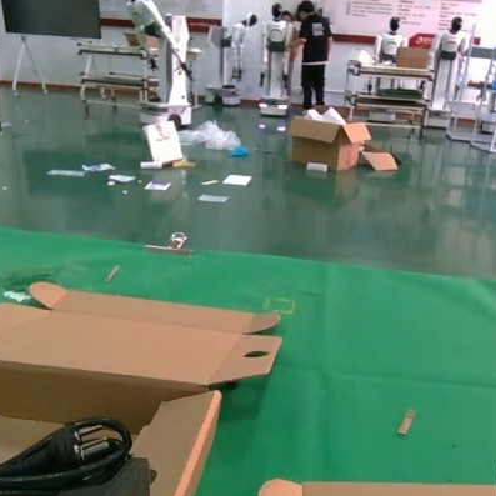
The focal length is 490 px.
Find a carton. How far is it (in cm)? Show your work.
Position in the image: (321, 141)
Edges: (293, 142), (359, 147)
Size in pixels = sqrt((359 - 293)**2 + (147 - 142)**2) = 66 px
Actual size ~ 57.1 cm
Depth = focal length * actual size / size in pixels = 490 * 57.1 / 66 = 423.9 cm
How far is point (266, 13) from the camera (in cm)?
550.2
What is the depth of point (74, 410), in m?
0.40
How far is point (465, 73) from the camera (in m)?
5.18
